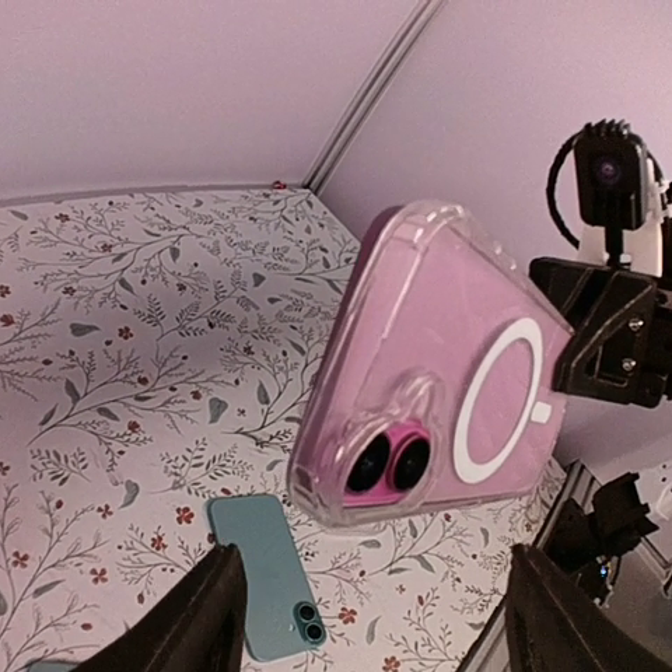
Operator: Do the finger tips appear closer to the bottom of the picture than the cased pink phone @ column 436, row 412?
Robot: yes
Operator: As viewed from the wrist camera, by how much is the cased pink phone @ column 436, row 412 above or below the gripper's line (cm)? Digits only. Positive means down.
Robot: -1.8
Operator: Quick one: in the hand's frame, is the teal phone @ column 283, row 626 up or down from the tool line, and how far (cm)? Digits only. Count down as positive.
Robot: 27.5
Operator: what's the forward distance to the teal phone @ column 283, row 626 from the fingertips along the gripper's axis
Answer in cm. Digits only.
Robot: 13.5
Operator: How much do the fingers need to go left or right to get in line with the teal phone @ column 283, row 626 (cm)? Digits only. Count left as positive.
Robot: 7.4
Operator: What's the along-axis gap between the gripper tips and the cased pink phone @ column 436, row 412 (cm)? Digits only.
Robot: 3.5
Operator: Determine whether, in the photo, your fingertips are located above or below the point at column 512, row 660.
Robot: above
